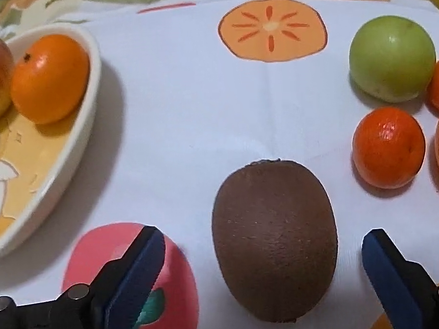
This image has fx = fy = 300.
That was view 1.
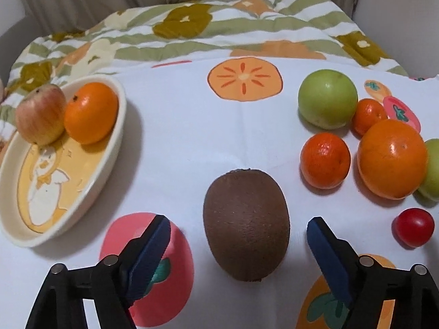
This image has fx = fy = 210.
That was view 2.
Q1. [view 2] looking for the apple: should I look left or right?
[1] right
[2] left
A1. 1

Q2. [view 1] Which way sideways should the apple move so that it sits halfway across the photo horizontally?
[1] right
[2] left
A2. 2

